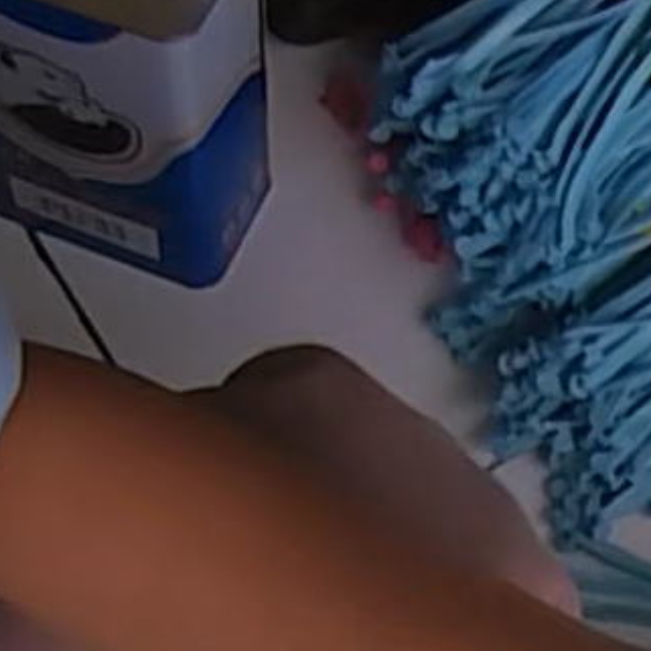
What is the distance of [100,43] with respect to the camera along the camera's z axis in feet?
2.099

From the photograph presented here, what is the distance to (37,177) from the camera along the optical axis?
0.777 meters

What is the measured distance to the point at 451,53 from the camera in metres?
0.748

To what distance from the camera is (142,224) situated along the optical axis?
786 millimetres

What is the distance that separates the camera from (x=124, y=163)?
0.722m

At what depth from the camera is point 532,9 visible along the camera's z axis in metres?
0.740

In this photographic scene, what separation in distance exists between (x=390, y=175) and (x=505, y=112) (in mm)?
102

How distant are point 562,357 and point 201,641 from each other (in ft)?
1.490

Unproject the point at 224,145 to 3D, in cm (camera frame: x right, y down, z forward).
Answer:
(-6.1, -10.9, 80.4)

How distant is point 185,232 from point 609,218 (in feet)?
0.823

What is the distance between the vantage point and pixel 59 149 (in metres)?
0.740

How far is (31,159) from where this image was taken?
30.11 inches

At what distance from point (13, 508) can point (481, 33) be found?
1.610 feet

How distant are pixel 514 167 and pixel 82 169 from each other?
24.2 cm

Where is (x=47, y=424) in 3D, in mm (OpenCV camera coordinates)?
(-68, 24, 326)

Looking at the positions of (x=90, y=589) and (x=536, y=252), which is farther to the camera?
(x=536, y=252)

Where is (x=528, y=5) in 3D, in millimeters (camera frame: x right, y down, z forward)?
(113, -179, 742)

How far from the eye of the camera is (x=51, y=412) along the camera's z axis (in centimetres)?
32.7

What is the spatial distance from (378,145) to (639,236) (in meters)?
0.166
